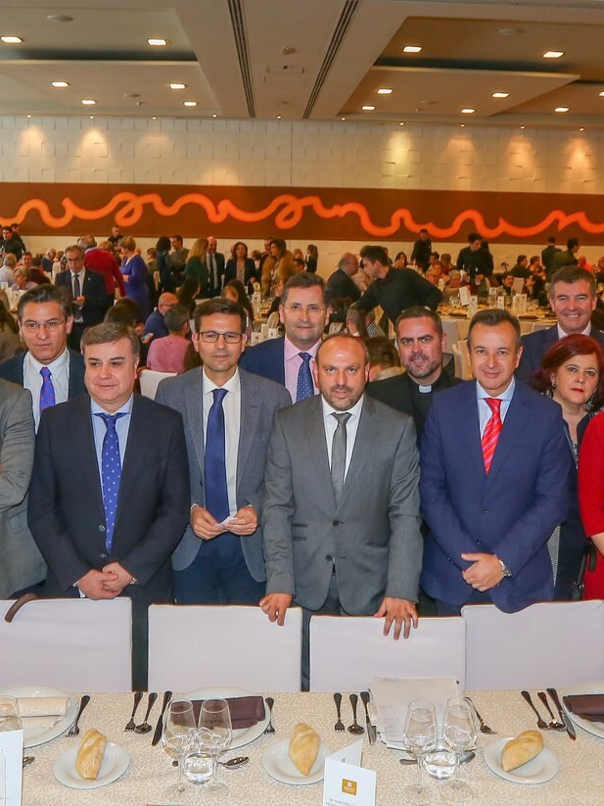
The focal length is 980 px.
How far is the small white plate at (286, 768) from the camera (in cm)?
247.1
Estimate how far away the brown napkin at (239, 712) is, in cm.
267.2
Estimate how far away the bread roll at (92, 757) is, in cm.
243.6
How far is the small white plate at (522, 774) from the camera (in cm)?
248.8
